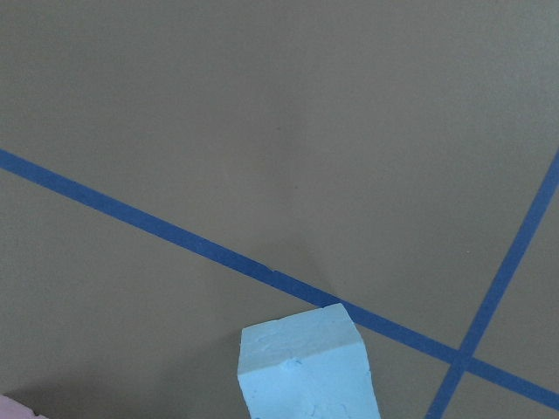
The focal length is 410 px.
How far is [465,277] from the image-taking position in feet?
0.811

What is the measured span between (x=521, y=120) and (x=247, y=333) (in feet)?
0.671

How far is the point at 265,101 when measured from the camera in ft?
0.761

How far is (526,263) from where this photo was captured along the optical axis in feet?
0.817

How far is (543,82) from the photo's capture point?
0.239 meters

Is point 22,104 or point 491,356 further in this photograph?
point 491,356

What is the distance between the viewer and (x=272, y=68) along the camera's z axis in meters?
0.231

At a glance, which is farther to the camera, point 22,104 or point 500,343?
point 500,343

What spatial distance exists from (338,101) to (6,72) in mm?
187

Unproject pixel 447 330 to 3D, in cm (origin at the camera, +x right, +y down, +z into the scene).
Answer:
(10.4, 7.4, 25.0)

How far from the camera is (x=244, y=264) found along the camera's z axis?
239mm

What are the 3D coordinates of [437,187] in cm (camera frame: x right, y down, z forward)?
(9.4, -1.4, 24.2)

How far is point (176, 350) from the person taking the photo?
0.242 meters

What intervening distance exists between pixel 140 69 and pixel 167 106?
2.5cm

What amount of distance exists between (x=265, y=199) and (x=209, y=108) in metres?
0.061

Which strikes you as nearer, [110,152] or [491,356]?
[110,152]

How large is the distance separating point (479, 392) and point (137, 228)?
23.4 centimetres

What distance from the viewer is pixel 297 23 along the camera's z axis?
0.229 metres

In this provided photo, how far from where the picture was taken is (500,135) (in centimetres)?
24.1

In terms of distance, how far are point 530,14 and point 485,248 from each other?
14.0cm

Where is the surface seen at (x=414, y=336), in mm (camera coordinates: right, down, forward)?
(83, 77, 249)
